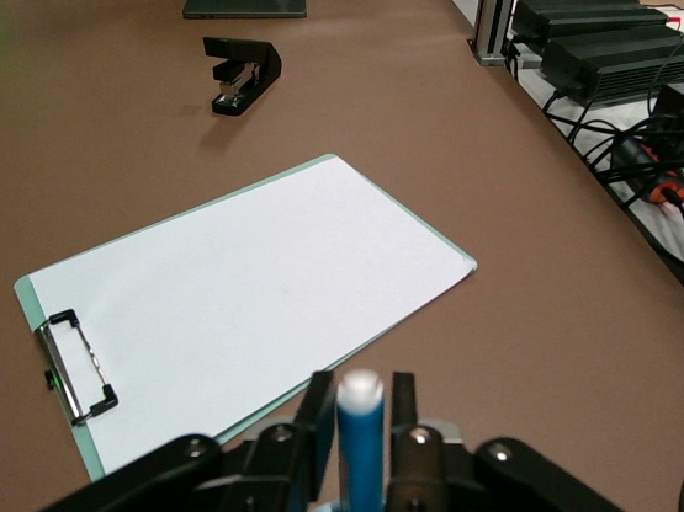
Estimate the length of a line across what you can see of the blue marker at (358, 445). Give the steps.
True size ≈ 1.4 cm
Edge pixels: (339, 445), (382, 445)
Apparent size = 382 − 339 = 43 px
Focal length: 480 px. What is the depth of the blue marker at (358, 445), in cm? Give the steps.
Depth = focal length × true size ÷ apparent size = 480 × 1.4 ÷ 43 = 15.6 cm
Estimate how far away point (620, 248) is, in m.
0.445
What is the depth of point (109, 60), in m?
0.682
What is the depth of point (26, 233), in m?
0.414
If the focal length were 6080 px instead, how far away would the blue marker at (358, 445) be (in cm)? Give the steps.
Depth = focal length × true size ÷ apparent size = 6080 × 1.4 ÷ 43 = 198.0 cm
